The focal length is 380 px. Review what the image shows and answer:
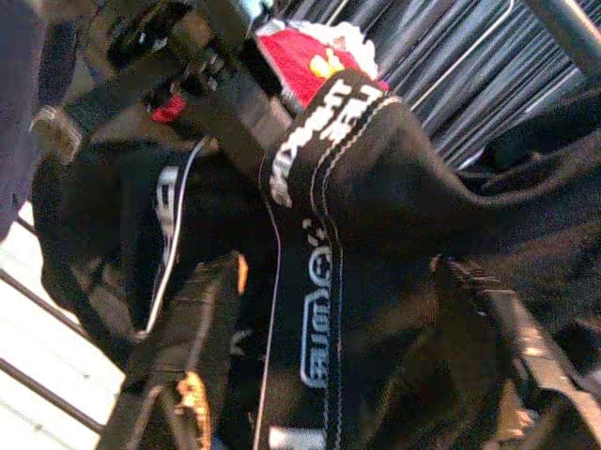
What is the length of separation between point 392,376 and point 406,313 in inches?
0.73

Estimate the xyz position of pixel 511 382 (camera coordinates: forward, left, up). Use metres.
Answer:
(0.069, -0.039, -0.030)

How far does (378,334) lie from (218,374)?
2.24 inches

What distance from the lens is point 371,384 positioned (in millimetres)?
116

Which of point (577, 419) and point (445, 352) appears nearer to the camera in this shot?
point (577, 419)

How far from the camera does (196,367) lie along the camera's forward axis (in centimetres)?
6.9

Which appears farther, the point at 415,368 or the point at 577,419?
the point at 415,368

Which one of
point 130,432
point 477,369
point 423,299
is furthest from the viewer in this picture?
point 423,299

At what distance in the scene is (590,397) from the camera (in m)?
0.06

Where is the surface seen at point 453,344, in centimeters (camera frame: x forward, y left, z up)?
(9.2, -3.7, -3.0)

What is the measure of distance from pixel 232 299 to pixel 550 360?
0.228 ft

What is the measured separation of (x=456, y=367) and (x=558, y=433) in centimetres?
2.8

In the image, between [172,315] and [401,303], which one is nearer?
[172,315]

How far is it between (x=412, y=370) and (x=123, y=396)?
0.253ft

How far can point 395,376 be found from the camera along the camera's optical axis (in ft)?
0.35

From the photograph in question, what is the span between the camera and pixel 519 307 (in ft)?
0.25

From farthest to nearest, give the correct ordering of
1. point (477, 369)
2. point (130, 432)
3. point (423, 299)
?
point (423, 299), point (477, 369), point (130, 432)

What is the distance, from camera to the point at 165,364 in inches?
2.63

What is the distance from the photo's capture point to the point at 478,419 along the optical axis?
7.2cm

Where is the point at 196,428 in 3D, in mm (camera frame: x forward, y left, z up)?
(70, 19, -39)

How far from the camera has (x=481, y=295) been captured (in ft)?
0.27

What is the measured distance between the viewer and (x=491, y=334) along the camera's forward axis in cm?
7.5
